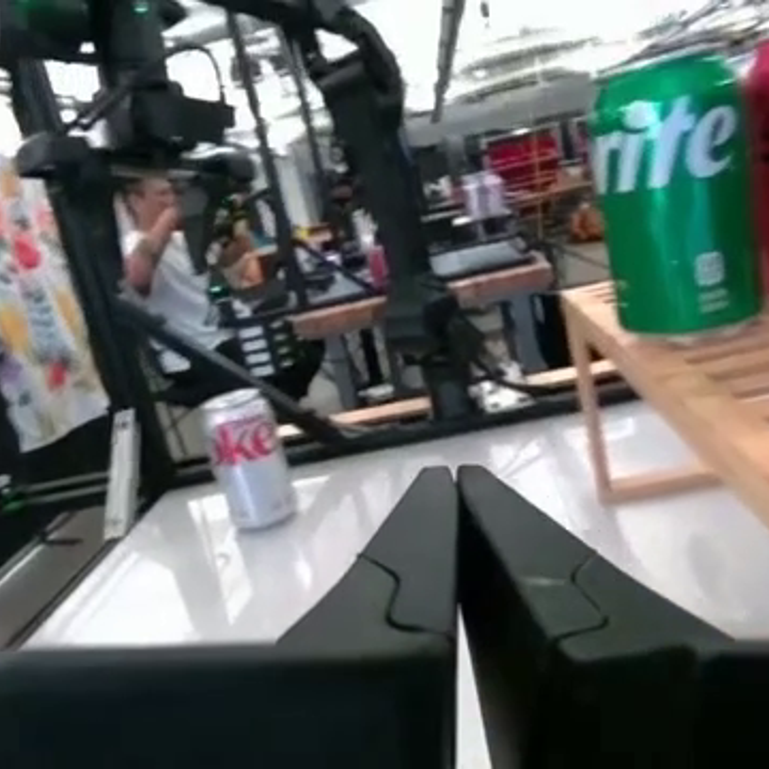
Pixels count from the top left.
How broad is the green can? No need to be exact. 62 mm
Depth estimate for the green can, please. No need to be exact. 280 mm
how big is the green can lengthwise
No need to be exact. 121 mm
